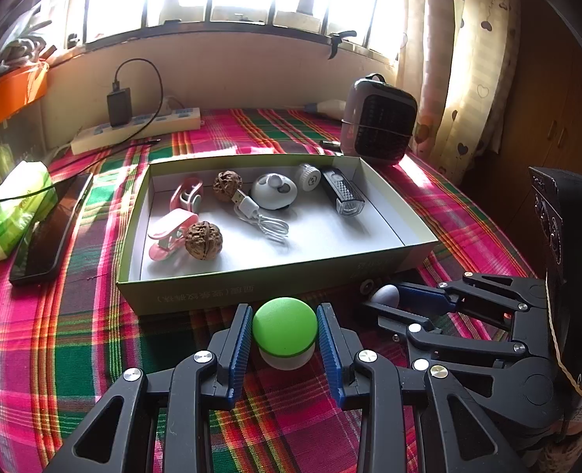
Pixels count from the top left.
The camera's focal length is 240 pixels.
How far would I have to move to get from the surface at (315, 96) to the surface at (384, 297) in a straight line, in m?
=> 0.558 meters
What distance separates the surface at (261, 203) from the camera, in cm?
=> 22.2 centimeters
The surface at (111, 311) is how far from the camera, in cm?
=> 12.5 centimeters
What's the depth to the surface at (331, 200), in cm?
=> 24.9 centimeters
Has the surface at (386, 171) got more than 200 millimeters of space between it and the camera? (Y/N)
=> Y
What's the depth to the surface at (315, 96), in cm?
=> 53.8 centimeters
